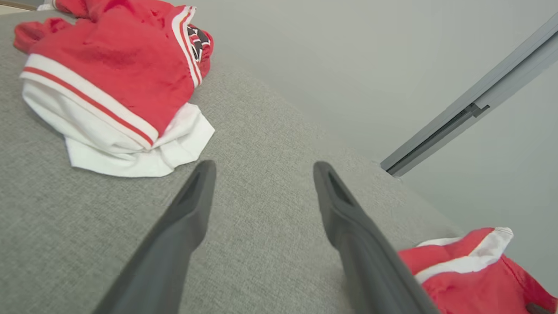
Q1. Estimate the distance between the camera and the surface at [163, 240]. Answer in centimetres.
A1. around 6.9 cm

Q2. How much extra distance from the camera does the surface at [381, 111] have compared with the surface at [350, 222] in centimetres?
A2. around 55.3 cm

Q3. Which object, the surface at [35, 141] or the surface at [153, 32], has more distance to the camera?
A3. the surface at [153, 32]

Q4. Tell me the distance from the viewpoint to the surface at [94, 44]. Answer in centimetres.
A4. around 17.0 cm

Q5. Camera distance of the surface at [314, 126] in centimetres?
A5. around 36.9 cm

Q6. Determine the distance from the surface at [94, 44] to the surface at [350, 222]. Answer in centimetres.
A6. around 19.8 cm

